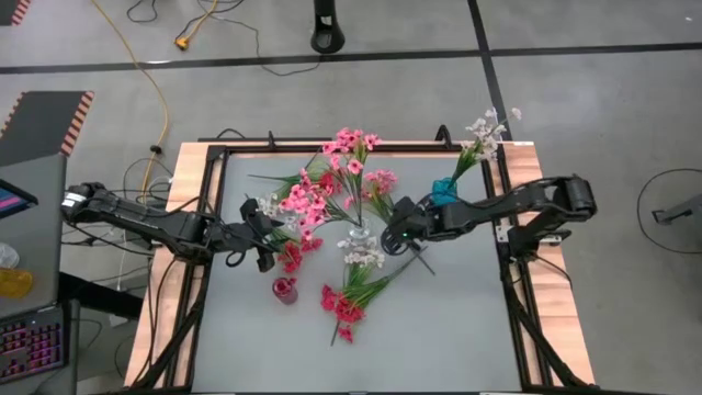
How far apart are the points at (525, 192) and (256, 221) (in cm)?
58.7
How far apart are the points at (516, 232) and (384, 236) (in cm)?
33.9
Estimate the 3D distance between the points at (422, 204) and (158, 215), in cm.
64.0
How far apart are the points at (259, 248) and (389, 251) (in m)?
0.334
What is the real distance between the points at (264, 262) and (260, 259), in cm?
2.0
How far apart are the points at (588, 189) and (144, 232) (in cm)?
97.8
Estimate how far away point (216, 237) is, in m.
0.753
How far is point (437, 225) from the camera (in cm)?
83.6
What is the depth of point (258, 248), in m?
0.865
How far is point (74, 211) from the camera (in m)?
0.741
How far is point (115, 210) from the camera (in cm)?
72.4
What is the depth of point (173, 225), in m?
0.747
